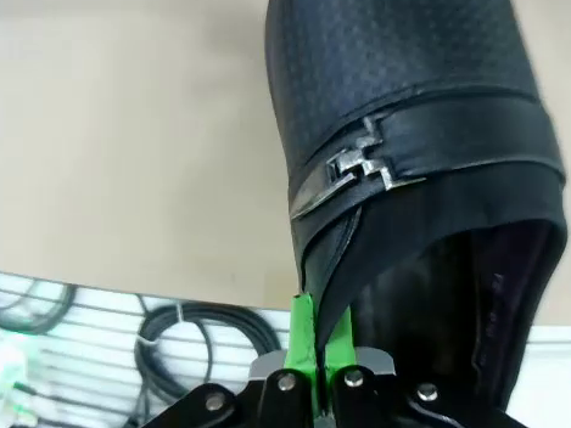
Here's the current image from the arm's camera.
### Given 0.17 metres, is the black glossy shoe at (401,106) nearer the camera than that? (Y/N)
Y

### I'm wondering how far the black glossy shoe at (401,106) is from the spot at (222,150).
about 0.199 metres

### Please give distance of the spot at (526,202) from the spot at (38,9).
about 0.327 metres

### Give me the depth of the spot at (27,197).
about 0.311 metres

